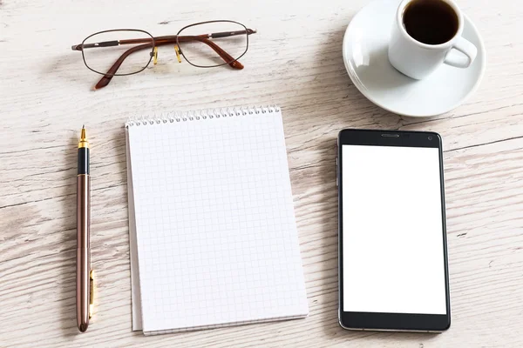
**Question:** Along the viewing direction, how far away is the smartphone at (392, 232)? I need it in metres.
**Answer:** It's about 0.616 metres away.

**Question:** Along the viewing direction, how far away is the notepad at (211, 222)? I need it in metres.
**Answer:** It's about 0.618 metres away.

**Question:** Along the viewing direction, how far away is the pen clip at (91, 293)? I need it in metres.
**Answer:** It's about 0.606 metres away.

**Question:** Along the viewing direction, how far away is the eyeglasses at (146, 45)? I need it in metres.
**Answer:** It's about 0.660 metres away.

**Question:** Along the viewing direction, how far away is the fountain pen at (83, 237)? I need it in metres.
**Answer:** It's about 0.607 metres away.

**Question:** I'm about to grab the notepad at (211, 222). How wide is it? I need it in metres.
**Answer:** Somewhere near 0.120 metres.

